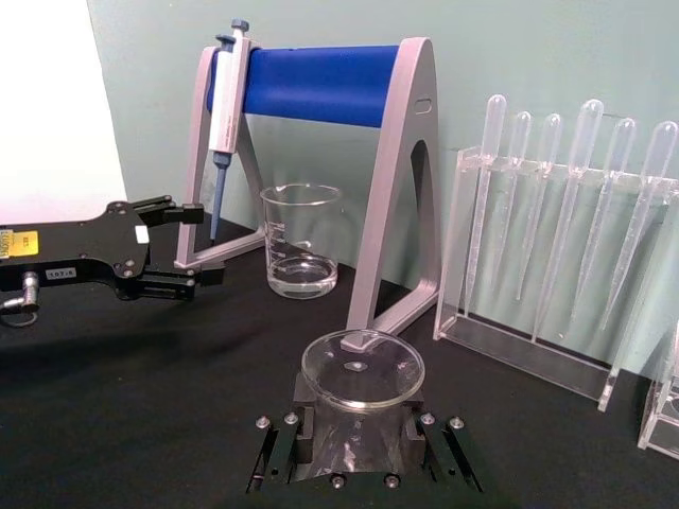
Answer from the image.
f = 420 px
the camera and the spot at pixel [306, 341] less than 770 mm apart? Reply YES or NO.
YES.
Depth estimate for the pipette at [228, 95], please. Measure in millimeters.
439 mm.
I'm trying to figure out if the spot at pixel [395, 349] or the spot at pixel [597, 353] is closer to the camera. Which?
The spot at pixel [395, 349].
Give the depth of the spot at pixel [579, 333] relative to the camera. Measure in millimeters.
396 mm.
How far are the pipette at [228, 95] and the spot at pixel [535, 50] from each other, in millimeters?
296 mm.
Work out how far the spot at pixel [325, 35] is from the camera's viewpoint. Measure in millimeters.
487 mm.
Find which of the spot at pixel [535, 50] and the spot at pixel [546, 322] lies farther from the camera.
The spot at pixel [546, 322].
So how far is the spot at pixel [325, 35] from the spot at pixel [597, 353], in millimeters?
447 mm.
